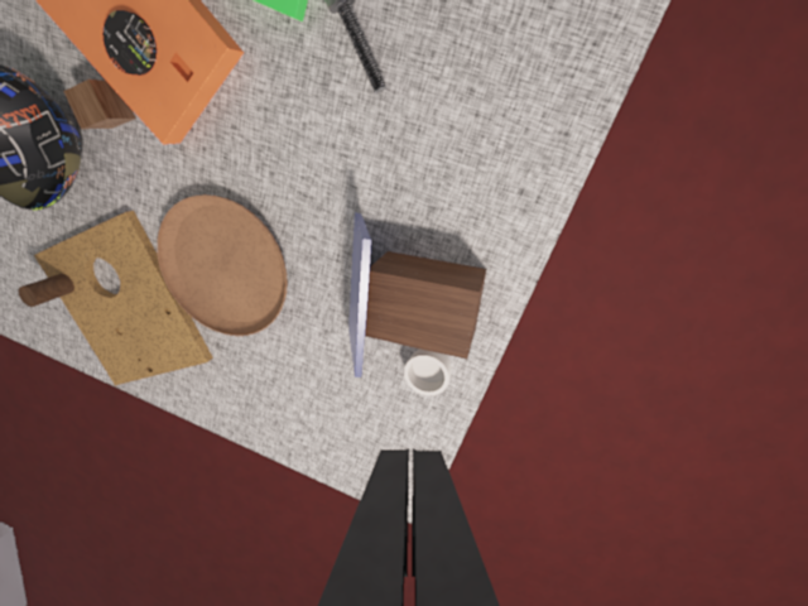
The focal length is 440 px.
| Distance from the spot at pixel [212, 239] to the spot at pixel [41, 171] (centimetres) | 21 centimetres |
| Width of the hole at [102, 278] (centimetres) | 5 centimetres |
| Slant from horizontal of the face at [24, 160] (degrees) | 45 deg |
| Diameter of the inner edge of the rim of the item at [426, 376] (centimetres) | 4 centimetres |
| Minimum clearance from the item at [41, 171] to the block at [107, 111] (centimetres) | 1 centimetre |
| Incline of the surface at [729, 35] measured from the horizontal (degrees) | 0 deg |
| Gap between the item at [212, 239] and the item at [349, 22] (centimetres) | 16 centimetres |
